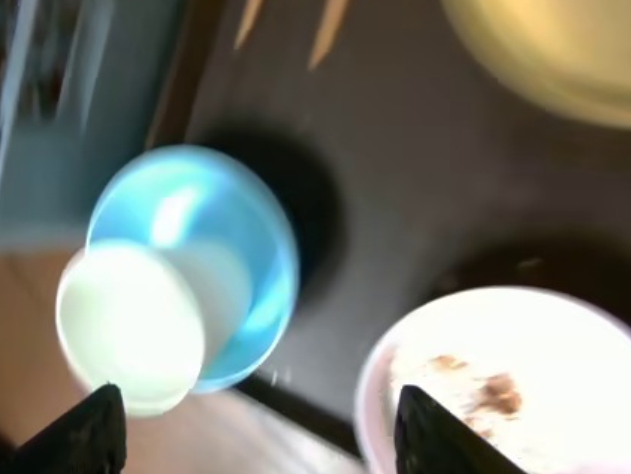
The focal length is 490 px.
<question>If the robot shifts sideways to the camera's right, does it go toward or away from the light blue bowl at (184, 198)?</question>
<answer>Away from.</answer>
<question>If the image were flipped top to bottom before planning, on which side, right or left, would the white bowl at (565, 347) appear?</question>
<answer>Right.</answer>
